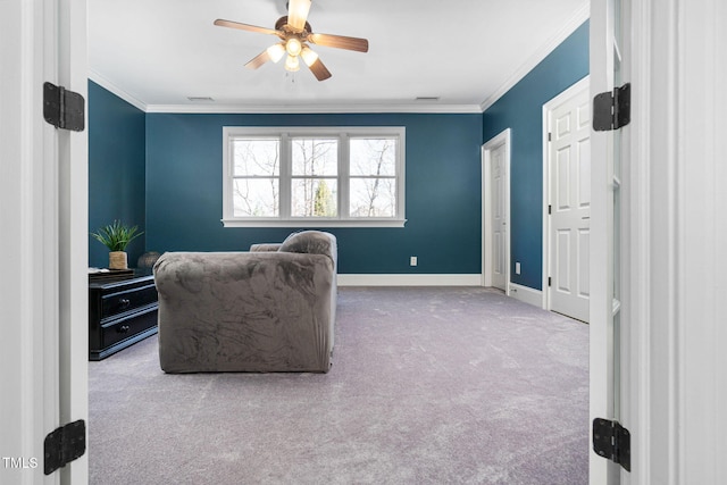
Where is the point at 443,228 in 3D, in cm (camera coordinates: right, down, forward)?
(117, -20, 566)

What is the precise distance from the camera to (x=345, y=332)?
2898mm

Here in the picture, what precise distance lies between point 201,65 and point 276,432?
4.15m

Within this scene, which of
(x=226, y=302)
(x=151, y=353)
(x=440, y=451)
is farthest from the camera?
(x=151, y=353)

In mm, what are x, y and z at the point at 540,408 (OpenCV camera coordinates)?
(734, 689, 1604)

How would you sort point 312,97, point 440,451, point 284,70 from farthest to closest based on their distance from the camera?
point 312,97
point 284,70
point 440,451

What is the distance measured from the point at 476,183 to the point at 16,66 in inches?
214

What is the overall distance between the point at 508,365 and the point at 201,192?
4912 millimetres

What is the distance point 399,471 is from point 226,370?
116 centimetres

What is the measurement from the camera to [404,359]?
2254 millimetres

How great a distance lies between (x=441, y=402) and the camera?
1.66 metres

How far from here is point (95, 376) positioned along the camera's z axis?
2025 millimetres

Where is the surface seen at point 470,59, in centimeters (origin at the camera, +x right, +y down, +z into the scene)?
(115, -195, 412)

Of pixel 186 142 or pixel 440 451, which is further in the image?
pixel 186 142

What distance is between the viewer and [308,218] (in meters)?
5.59

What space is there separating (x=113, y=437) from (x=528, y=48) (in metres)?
4.41

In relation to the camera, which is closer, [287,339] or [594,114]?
[594,114]

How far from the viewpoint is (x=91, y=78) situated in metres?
4.28

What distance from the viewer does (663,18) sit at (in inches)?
31.2

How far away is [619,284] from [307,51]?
3.03m

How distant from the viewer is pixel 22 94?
2.41 ft

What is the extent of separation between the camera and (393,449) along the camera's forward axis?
1284 mm

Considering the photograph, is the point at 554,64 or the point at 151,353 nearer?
the point at 151,353
